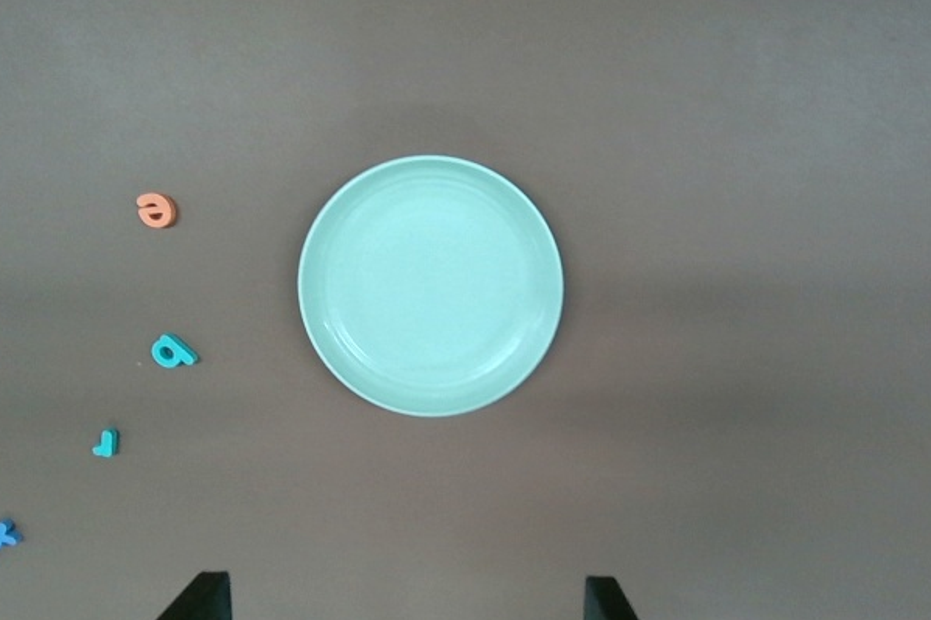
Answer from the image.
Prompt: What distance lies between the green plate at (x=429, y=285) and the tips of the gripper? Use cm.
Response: 32.9 centimeters

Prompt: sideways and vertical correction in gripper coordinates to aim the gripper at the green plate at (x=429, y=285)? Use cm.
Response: 0.4 centimeters left; 9.0 centimeters up

